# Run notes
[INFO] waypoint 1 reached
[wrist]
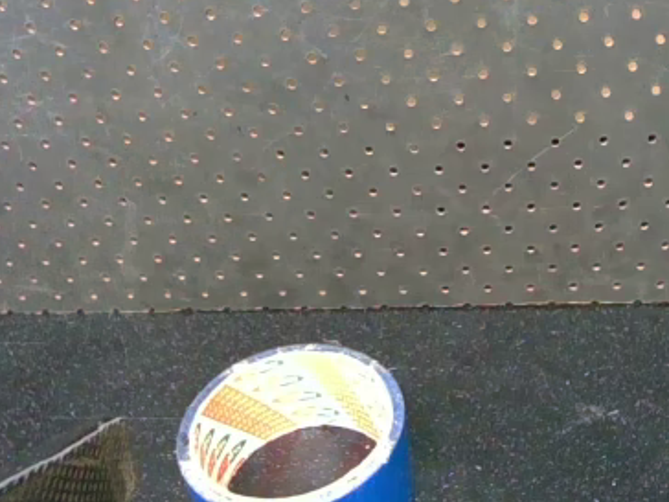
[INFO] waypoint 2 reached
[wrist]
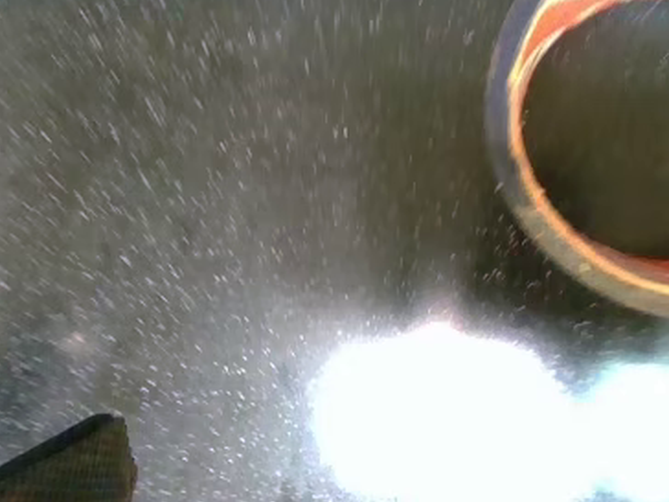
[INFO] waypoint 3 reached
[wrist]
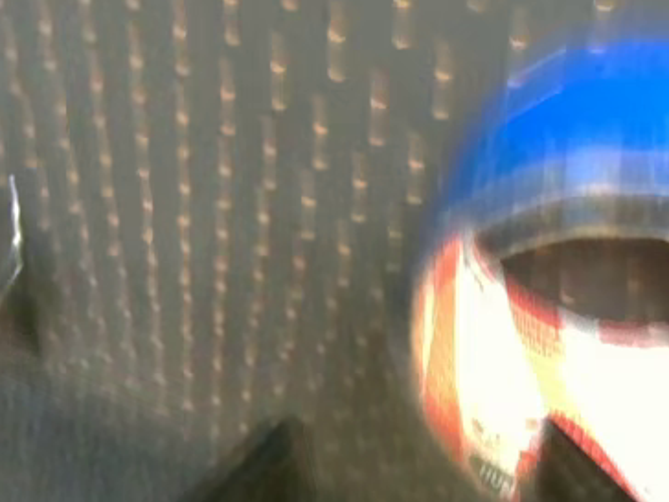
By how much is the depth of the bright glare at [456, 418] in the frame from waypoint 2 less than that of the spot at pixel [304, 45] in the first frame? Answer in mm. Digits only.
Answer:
128
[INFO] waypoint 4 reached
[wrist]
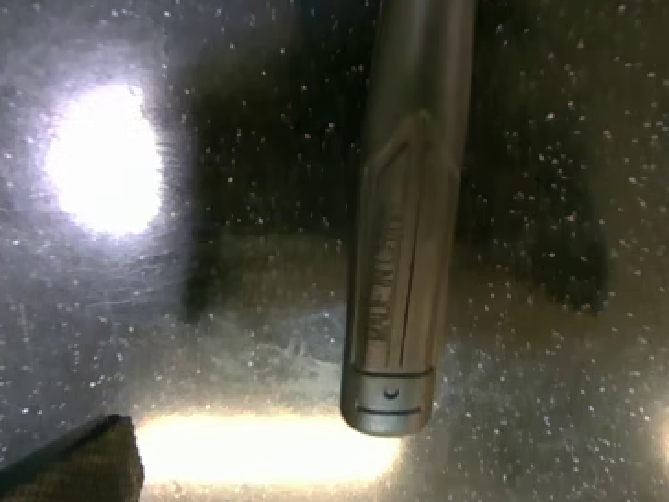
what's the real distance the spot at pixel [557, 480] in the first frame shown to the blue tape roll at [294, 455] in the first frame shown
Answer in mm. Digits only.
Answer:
123
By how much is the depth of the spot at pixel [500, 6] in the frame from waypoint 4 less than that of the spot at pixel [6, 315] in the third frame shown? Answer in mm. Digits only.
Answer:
189
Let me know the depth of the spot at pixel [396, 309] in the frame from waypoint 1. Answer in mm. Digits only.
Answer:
378
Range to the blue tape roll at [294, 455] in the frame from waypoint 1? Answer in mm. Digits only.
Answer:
295
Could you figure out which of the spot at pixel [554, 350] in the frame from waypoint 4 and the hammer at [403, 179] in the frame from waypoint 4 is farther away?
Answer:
spot at pixel [554, 350] in the frame from waypoint 4
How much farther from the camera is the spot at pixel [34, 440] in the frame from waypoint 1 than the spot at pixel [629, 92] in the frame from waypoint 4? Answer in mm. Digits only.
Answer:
242
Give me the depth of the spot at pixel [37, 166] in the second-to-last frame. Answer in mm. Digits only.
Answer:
205
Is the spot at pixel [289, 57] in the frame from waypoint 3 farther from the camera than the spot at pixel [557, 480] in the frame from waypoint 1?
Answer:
No
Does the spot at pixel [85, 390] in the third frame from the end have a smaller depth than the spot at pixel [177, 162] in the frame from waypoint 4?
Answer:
No
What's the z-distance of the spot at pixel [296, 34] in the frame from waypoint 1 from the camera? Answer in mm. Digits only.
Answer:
315
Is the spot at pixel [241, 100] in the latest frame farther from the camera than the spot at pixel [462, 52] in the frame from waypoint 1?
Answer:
No
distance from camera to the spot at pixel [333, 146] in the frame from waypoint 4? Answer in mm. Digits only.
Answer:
99
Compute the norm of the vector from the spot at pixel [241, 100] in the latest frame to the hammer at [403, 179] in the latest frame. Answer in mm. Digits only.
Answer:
30
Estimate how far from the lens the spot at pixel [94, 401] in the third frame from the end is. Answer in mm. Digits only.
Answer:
236
